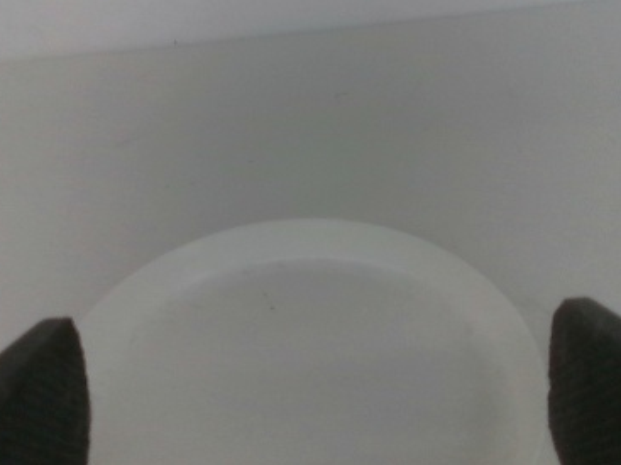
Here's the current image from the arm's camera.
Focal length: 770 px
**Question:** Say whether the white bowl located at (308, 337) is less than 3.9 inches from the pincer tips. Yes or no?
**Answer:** No

